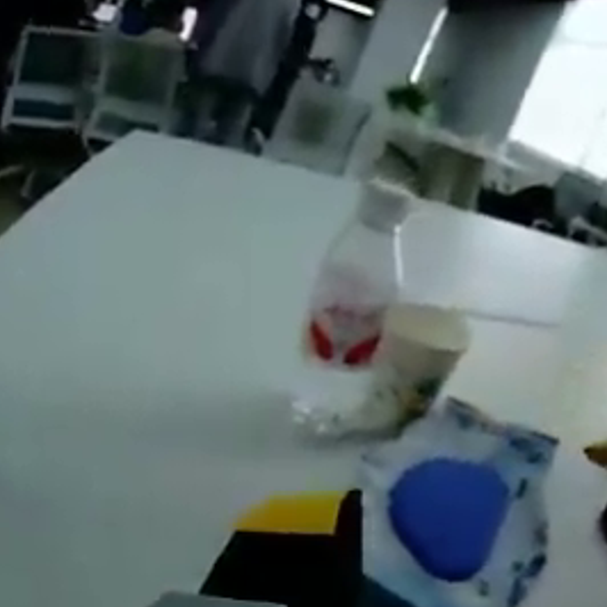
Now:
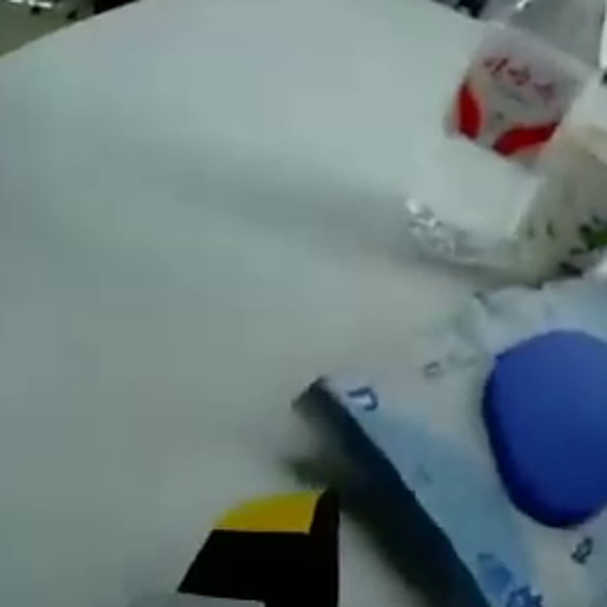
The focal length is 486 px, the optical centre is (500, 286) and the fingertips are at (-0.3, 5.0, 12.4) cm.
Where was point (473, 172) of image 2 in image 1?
[330, 376]
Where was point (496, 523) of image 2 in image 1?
[427, 588]
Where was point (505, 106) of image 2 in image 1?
[344, 335]
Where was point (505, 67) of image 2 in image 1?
[338, 310]
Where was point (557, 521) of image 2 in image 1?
[461, 576]
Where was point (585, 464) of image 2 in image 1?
[465, 538]
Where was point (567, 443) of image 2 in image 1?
[450, 530]
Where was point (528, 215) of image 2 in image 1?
[374, 386]
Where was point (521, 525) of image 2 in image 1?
[440, 585]
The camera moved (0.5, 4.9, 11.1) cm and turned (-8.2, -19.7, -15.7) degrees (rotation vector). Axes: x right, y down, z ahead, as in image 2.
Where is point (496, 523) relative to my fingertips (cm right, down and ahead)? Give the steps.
In image 1: (427, 588)
Lens distortion: too large to triangulate
Estimated depth ≈ 13.7 cm
Right of the camera ≈ -0.1 cm
Down from the camera ≈ 7.3 cm
Offset = (right, down, depth) - fingertips = (-0.1, 7.3, 13.7) - (-0.3, 5.0, 12.4) = (0.2, 2.3, 1.3) cm
Would the fingertips close on that exact spot? no
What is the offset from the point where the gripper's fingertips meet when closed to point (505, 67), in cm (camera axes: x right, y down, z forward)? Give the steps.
In image 1: (338, 310)
Lens distortion: too large to triangulate
Estimated depth ≈ 18.4 cm
Right of the camera ≈ 0.2 cm
Down from the camera ≈ -9.0 cm
Offset = (right, down, depth) - fingertips = (0.2, -9.0, 18.4) - (-0.3, 5.0, 12.4) = (0.5, -14.0, 6.0) cm
Would the fingertips close on that exact spot? no
